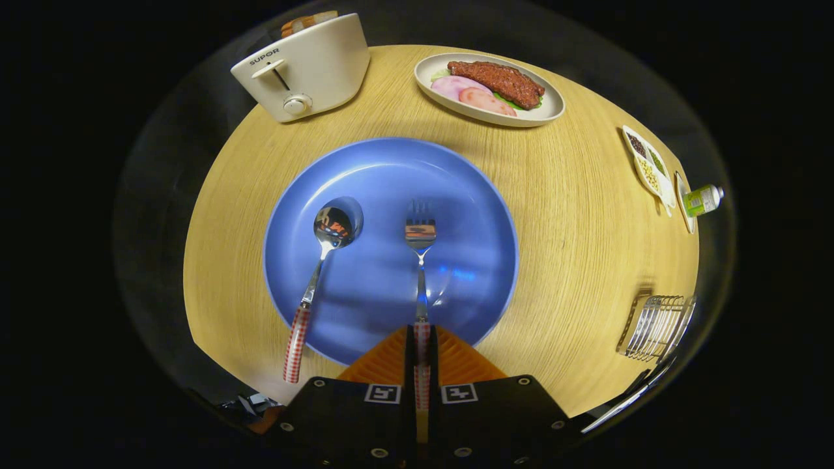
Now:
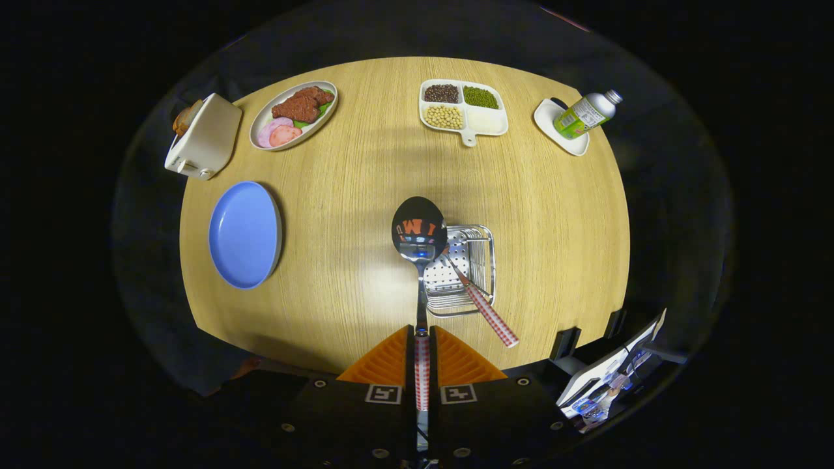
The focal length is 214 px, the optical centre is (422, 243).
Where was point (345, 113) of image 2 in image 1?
[565, 121]
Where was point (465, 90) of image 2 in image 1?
[649, 151]
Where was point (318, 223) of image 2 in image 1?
[555, 269]
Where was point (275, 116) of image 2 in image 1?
[455, 73]
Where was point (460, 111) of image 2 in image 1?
[654, 173]
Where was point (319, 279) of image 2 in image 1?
[527, 354]
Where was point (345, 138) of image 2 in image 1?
[579, 154]
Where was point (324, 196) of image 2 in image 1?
[567, 229]
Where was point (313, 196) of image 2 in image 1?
[551, 223]
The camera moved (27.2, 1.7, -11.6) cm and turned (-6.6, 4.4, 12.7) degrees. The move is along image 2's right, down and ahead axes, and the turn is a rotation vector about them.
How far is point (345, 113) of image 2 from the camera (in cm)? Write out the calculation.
In image 1: (565, 121)
Lens distortion: too large to triangulate
Depth by eye ≈ 29.9 cm
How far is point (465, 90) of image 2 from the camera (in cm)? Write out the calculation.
In image 1: (649, 151)
Lens distortion: too large to triangulate
Depth by eye ≈ 28.7 cm
